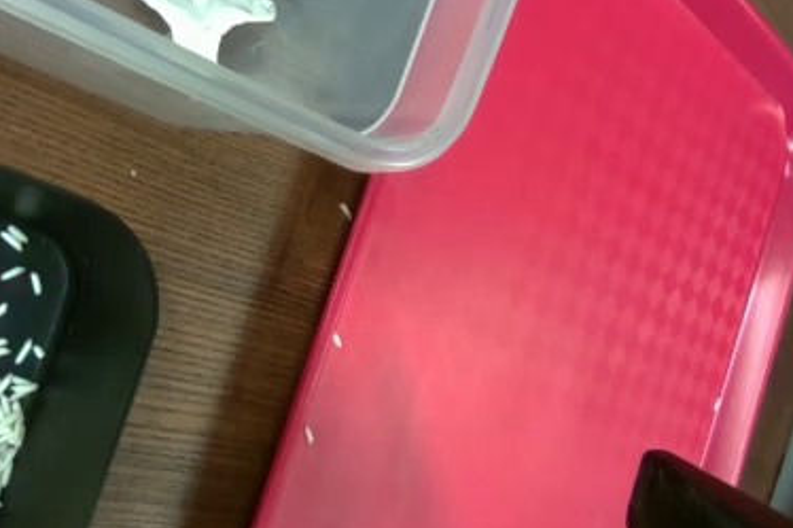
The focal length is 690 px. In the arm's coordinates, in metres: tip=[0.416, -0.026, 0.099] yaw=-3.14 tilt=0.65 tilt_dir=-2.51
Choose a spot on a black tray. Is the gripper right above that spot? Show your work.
Black tray: at (107, 323)
Where the gripper would land: (134, 364)
Gap right in the picture ~ -0.002 m
Gap up in the picture ~ 0.007 m
Picture right, in the arm's axes = (cos(yaw), sin(yaw)) = (cos(-3.14), sin(-3.14)) = (-1.000, -0.002)
Picture up, in the arm's axes = (-sin(yaw), cos(yaw)) = (0.002, -1.000)
Move = gap right * picture right + gap up * picture up = -0.002 * (-1.000, -0.002) + 0.007 * (0.002, -1.000) = (0.002, -0.007) m
Target = tip + move = (0.416, -0.026) + (0.002, -0.007) = (0.418, -0.033) m
Length of the move = sqrt(0.002**2 + (-0.007)**2) = 0.007 m
Lined up (within 0.02 m)? 0.007 < 0.02, so yes
